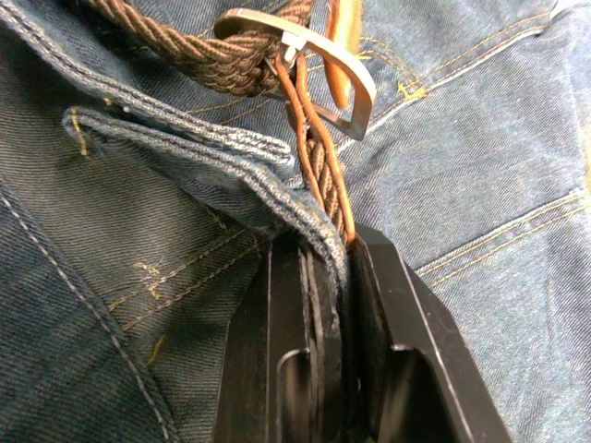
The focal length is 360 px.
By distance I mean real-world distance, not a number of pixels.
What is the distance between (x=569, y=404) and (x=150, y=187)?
0.209m

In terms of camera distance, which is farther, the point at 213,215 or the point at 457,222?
the point at 457,222

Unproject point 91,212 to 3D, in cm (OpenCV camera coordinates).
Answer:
(-6.4, -0.2, 11.2)

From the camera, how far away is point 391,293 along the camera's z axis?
64 millimetres

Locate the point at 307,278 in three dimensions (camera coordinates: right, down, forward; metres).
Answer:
(0.002, 0.011, 0.068)

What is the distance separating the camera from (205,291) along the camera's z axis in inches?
4.56

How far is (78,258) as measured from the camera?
10.8 centimetres

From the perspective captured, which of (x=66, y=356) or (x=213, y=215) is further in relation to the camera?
(x=213, y=215)

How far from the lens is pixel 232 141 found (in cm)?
7.3

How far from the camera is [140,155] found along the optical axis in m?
0.083

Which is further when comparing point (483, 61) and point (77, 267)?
point (483, 61)

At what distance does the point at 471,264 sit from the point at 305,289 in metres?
0.130

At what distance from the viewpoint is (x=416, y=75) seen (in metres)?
0.183

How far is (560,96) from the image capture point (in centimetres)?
21.7

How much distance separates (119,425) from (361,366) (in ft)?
0.240

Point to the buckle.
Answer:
(305,52)

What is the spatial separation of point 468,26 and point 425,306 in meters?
0.200

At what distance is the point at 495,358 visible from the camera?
0.529ft
